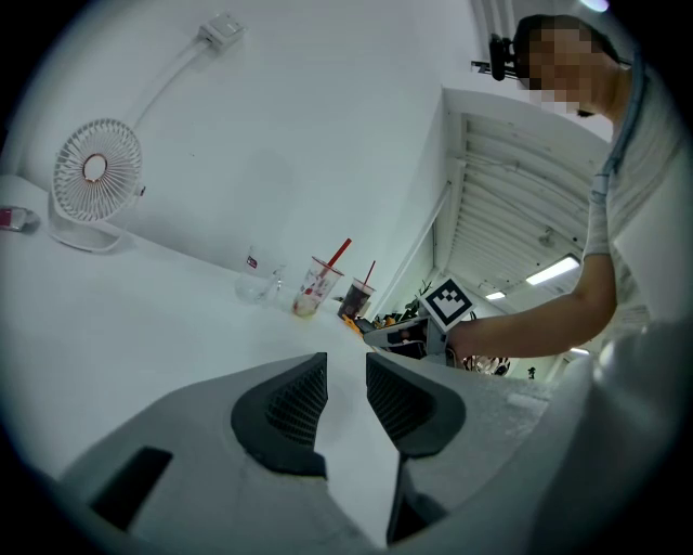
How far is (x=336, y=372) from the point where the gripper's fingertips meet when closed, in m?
0.193

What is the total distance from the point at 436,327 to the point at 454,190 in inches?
89.70

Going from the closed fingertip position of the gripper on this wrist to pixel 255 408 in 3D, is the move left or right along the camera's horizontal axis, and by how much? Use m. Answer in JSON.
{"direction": "left", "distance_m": 0.042}

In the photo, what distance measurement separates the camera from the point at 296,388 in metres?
0.073

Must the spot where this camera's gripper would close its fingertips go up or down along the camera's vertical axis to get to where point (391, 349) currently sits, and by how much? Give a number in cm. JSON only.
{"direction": "down", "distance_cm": 8.4}

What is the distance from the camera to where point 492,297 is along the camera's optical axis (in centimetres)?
350.3

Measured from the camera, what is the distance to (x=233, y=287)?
0.315 metres

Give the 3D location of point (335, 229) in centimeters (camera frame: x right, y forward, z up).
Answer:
(-5.0, 73.6, 20.4)

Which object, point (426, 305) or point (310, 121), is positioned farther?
point (310, 121)

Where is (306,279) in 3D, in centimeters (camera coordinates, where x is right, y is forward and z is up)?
(-9.0, 37.2, -1.3)

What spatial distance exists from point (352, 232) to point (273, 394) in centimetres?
82.7

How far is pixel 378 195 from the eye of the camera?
33.14 inches

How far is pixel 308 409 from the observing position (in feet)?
0.266

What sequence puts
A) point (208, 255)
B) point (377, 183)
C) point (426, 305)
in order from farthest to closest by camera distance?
point (377, 183) → point (208, 255) → point (426, 305)

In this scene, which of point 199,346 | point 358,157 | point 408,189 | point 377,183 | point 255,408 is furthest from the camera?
point 408,189

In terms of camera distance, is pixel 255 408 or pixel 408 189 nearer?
pixel 255 408

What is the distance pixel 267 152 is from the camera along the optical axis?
0.380 metres

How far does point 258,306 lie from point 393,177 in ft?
3.114

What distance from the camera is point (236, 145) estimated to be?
314 mm

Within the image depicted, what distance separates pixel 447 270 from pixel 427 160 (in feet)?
14.778

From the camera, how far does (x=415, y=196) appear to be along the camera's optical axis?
1185mm

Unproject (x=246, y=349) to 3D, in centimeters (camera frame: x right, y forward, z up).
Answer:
(-13.9, 19.7, -10.6)

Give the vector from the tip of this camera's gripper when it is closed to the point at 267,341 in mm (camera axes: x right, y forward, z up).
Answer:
(-133, 129, -57)

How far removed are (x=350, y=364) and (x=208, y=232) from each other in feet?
1.620

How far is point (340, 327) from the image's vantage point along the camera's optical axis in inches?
17.92

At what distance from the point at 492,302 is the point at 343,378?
5.738 m

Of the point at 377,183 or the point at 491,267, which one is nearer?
the point at 377,183
